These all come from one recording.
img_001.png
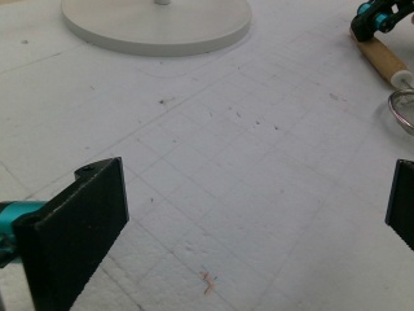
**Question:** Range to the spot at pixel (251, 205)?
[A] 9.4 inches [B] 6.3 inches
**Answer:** B

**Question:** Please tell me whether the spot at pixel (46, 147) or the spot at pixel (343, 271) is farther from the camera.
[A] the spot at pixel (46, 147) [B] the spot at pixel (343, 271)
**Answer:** A

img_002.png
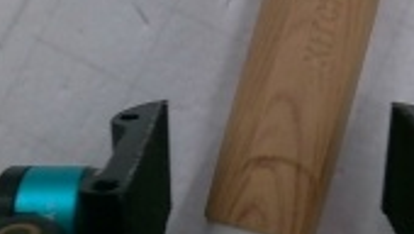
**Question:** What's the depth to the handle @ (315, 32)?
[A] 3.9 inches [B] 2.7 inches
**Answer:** A

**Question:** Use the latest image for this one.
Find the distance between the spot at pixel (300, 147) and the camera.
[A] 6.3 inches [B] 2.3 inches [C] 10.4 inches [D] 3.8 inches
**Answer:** D

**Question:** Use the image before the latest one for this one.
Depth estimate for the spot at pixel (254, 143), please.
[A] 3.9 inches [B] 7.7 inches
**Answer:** B

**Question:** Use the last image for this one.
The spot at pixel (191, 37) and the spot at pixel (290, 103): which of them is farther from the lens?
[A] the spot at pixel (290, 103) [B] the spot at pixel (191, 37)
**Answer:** B

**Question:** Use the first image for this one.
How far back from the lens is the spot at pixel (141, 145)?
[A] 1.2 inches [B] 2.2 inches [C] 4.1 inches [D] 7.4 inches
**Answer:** D

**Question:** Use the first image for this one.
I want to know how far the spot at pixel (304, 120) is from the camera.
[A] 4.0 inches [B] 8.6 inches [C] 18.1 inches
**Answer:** B

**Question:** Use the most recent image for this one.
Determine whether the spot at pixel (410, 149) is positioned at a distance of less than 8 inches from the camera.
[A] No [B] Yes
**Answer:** B

